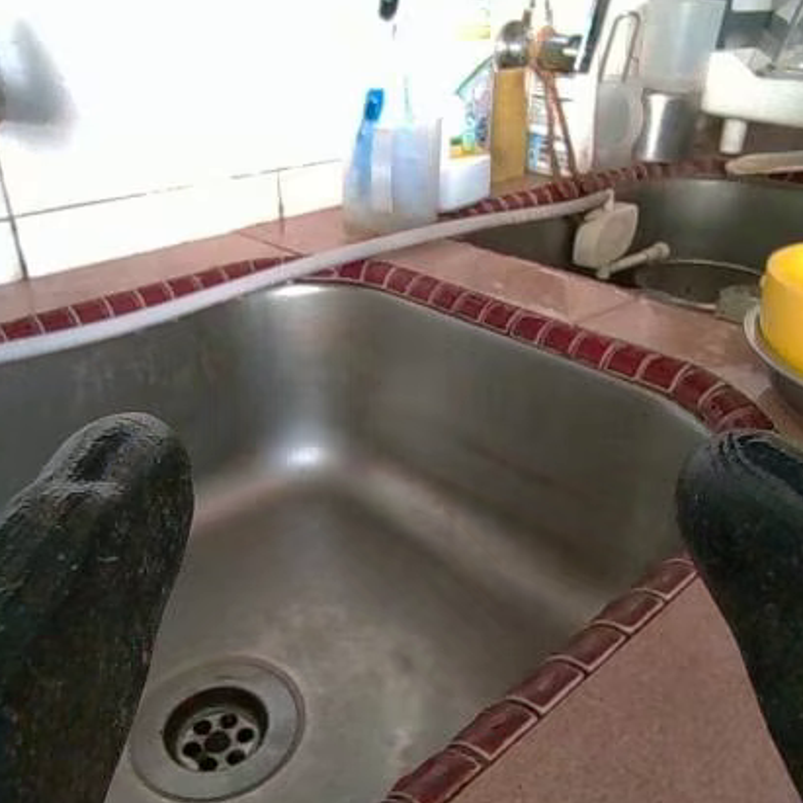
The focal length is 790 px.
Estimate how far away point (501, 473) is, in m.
0.470
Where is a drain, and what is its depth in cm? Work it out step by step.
Location: (217, 727)
Opposite edges: (132, 759), (298, 704)
Size in pixels = sqrt((298 - 132)^2 + (759 - 704)^2) = 175 px
Physical size ≈ 8.5 cm
Distance = focal length * physical size / size in pixels = 790 * 8.5 / 175 = 38.4 cm
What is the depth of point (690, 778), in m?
0.181
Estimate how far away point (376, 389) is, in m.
0.519
